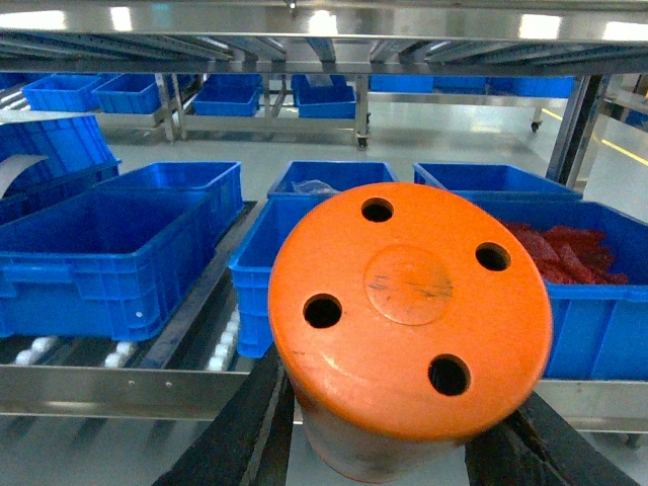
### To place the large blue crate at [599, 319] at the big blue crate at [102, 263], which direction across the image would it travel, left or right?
left

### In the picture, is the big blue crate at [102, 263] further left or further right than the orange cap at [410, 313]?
left

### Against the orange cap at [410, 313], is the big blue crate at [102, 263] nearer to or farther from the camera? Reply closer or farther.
farther

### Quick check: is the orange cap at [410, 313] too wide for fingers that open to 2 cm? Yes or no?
Yes.

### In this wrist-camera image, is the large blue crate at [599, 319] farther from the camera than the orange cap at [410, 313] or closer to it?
farther

